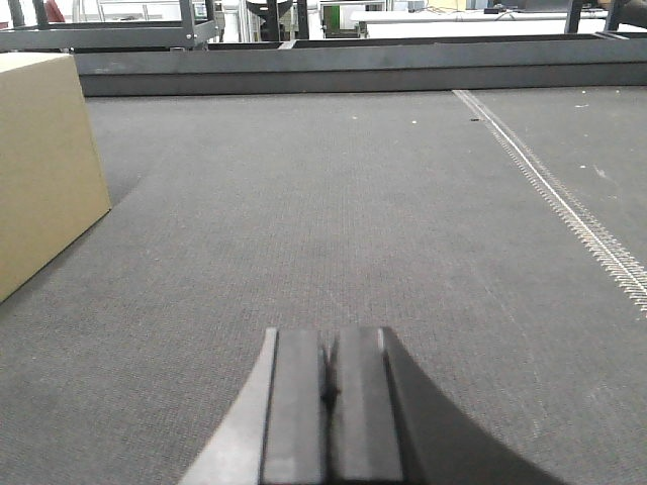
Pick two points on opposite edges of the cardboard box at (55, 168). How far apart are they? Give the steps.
Real span ~ 17.5 cm
Edges: (55, 54), (55, 256)
Span in pixels = 256 - 54 = 202 px
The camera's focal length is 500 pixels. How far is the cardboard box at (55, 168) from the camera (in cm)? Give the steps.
Depth = focal length * real span / span in pixels = 500 * 17.5 / 202 = 43.3 cm
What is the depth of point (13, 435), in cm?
26.8
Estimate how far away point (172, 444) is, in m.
0.259
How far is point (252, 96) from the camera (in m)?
0.963
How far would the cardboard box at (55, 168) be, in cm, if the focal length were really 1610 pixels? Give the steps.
Depth = focal length * real span / span in pixels = 1610 * 17.5 / 202 = 139.5 cm
